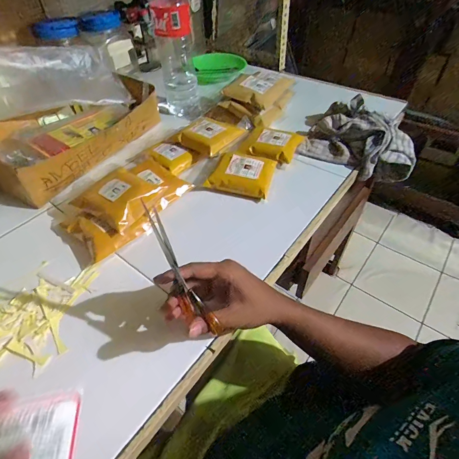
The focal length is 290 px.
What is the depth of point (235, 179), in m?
0.560
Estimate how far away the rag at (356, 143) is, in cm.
65.4
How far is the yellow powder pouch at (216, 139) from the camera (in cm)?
62.4
